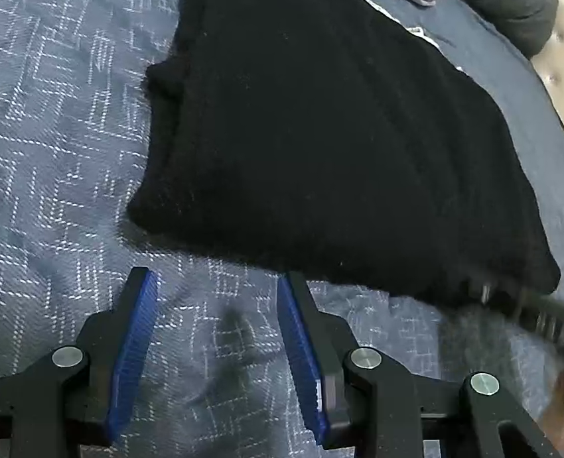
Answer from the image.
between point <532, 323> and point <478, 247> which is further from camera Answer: point <478, 247>
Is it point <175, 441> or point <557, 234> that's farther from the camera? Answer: point <557, 234>
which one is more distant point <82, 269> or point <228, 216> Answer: point <228, 216>
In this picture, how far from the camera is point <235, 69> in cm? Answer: approximately 16.7 cm
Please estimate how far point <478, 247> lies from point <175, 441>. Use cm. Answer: approximately 25.7 cm
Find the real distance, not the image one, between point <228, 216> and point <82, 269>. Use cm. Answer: approximately 5.5 cm
